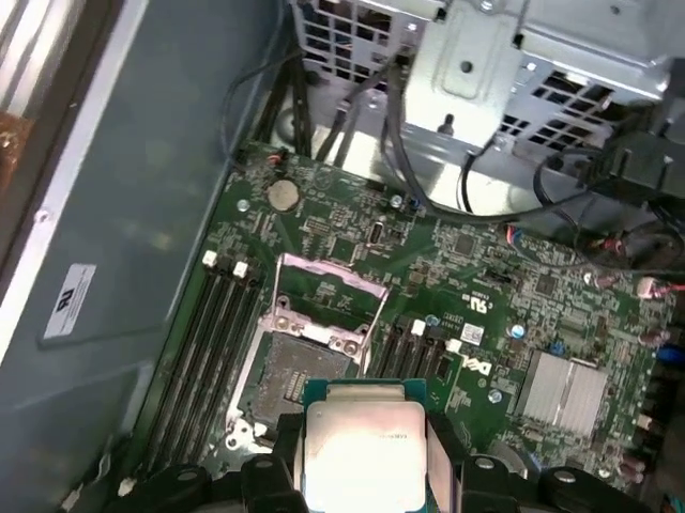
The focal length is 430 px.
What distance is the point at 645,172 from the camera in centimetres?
20.4

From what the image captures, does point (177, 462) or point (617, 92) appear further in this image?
point (177, 462)

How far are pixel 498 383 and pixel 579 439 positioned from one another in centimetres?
6.2

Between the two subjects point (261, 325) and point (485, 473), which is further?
point (261, 325)

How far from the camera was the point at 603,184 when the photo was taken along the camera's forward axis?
0.720 ft

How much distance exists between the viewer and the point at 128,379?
0.249 meters

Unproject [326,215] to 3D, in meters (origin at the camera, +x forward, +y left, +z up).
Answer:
(0.281, 0.009, 0.030)

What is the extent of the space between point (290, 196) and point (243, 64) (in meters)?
0.082

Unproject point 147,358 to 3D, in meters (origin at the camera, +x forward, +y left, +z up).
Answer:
(0.260, 0.119, -0.060)

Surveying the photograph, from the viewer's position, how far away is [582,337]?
27.3 centimetres

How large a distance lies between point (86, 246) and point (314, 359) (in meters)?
0.153

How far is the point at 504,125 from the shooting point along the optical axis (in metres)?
0.281

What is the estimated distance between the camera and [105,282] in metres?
0.185

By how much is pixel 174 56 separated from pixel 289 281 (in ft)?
0.487

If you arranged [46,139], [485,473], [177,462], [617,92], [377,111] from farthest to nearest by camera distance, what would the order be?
1. [377,111]
2. [177,462]
3. [617,92]
4. [46,139]
5. [485,473]

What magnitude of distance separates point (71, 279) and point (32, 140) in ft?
0.174

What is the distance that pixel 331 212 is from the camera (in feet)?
0.921

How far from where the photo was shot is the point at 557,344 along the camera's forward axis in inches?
10.70

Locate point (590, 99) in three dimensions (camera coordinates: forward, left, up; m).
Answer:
(0.224, -0.133, 0.086)

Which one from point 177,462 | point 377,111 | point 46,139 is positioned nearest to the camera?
point 46,139

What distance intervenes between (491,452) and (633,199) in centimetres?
15.9

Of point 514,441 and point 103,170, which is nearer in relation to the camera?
point 103,170

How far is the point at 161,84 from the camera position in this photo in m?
0.164
